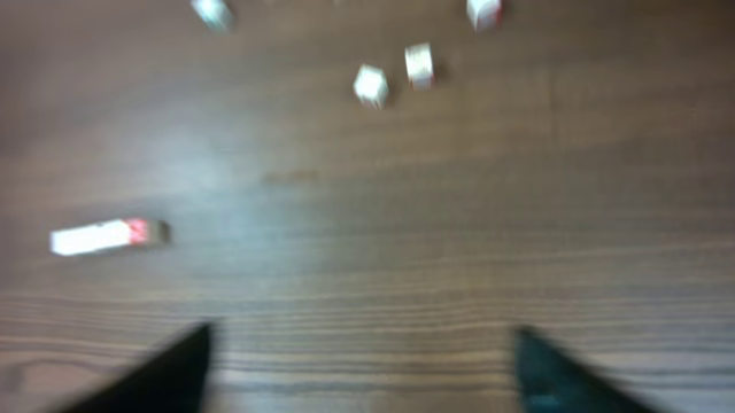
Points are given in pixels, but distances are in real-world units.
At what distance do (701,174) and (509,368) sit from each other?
0.290m

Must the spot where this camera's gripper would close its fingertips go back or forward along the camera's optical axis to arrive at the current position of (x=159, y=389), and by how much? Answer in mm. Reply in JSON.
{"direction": "back", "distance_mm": 23}

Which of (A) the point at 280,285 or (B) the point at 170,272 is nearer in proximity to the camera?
(A) the point at 280,285

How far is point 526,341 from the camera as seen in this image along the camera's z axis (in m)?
0.089

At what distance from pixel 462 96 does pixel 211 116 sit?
1.127 feet

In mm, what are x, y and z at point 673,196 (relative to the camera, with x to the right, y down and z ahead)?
(331, -9, 394)

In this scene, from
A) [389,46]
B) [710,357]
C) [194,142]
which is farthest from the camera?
[194,142]

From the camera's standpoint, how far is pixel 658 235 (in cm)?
39.2

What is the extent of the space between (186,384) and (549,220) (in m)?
0.417

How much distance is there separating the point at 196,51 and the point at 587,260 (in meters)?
0.587

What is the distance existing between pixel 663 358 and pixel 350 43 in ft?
1.666

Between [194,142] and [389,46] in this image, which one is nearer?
[389,46]

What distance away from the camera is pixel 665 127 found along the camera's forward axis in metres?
0.404

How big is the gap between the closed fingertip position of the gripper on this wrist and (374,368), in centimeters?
37.5

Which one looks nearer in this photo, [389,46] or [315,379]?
[315,379]

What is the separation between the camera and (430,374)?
42.2cm

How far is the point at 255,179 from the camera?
0.499 meters

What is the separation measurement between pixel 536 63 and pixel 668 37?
141mm

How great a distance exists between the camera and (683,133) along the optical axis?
1.312ft

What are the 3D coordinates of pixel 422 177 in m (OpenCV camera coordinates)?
(0.070, -0.034, 0.453)

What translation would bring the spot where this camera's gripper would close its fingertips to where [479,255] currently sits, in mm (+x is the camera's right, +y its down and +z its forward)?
(133, 23, 333)

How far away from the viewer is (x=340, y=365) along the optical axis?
0.444 m

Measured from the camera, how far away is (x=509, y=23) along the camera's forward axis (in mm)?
456

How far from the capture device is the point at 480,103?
0.450 m

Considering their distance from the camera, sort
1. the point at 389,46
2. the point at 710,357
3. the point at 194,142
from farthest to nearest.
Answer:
the point at 194,142 → the point at 389,46 → the point at 710,357

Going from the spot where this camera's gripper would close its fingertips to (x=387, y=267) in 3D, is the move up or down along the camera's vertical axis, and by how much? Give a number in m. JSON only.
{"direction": "down", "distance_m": 0.040}

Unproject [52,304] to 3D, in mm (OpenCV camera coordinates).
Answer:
(-462, 148, 547)
